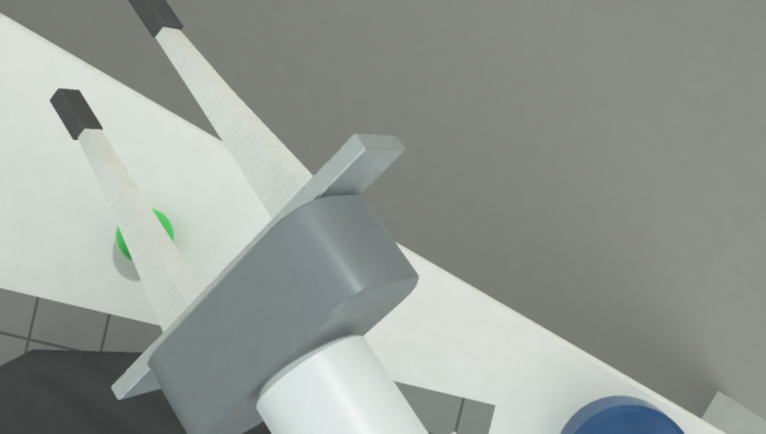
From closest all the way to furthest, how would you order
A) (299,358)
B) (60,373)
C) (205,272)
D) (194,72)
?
(299,358) → (194,72) → (60,373) → (205,272)

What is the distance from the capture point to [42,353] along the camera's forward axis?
0.661m

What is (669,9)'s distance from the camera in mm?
1377

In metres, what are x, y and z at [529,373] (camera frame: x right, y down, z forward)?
(0.106, 0.113, 0.679)

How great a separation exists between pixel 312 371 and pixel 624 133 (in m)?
1.181

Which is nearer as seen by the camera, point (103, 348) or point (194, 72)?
point (194, 72)

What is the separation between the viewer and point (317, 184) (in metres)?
0.279

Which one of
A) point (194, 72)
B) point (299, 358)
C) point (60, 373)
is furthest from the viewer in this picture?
point (60, 373)

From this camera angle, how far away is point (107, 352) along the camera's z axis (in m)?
0.674

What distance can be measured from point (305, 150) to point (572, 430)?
31.79 inches

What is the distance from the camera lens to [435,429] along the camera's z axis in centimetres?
68.0

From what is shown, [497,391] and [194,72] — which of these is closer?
[194,72]

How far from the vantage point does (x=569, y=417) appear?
681mm

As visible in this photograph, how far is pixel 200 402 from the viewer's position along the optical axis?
0.964ft

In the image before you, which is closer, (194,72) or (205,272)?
(194,72)

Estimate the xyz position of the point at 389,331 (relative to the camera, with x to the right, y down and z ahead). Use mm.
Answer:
(5, 82, 677)

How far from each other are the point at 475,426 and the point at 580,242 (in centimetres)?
75.5

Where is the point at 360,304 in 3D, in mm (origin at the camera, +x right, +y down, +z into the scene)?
(-6, 25, 275)

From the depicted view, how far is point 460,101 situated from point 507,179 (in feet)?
0.438

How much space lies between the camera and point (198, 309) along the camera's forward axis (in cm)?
29.3

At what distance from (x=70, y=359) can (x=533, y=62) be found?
912 millimetres

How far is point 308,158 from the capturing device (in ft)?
4.547

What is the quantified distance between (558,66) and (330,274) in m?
1.169
